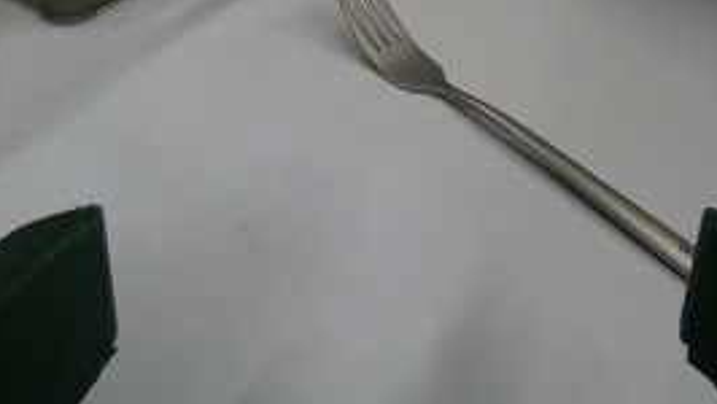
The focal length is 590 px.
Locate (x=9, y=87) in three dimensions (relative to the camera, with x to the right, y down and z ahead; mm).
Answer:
(-109, -36, 178)

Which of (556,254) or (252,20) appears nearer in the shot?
(556,254)

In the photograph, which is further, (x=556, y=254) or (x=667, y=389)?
(x=556, y=254)

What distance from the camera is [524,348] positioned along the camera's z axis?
15.2 centimetres

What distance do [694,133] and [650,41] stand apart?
6.0 centimetres

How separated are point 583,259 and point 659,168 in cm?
6.0

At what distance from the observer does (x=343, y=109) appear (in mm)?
199

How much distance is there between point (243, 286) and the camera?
14.9 cm

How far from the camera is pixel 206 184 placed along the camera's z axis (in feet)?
0.55

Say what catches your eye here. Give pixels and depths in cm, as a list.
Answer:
- fork (475, 109): 20.5 cm

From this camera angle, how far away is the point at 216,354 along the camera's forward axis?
137 mm

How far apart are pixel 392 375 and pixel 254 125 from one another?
0.09 metres

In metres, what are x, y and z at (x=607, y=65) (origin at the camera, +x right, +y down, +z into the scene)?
(0.104, -0.057, 0.246)

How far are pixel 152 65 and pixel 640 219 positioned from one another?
0.545ft

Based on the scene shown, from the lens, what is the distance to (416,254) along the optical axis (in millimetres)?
166

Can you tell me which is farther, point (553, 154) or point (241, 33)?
point (241, 33)

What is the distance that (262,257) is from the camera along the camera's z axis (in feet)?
0.51

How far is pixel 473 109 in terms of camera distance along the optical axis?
205mm
